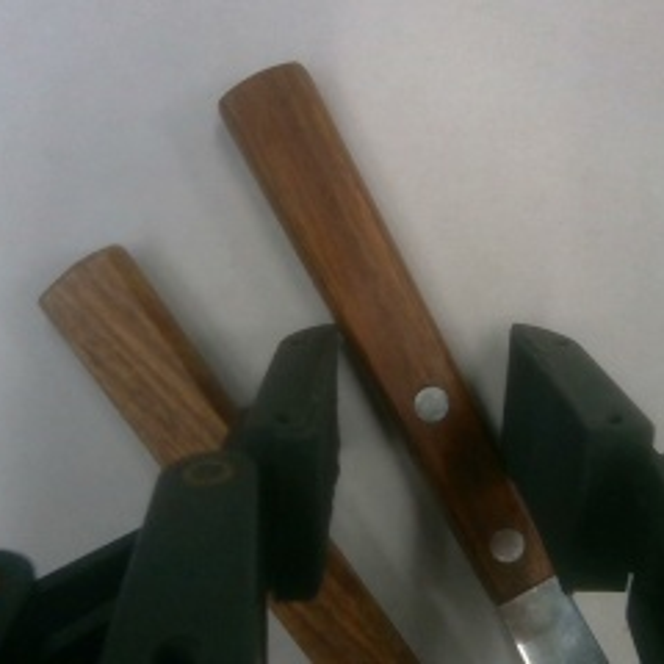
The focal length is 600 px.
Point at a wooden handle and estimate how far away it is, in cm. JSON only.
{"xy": [275, 114], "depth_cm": 10.0}
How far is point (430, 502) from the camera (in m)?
0.110
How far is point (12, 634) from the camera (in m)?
0.047
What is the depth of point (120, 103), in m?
0.108
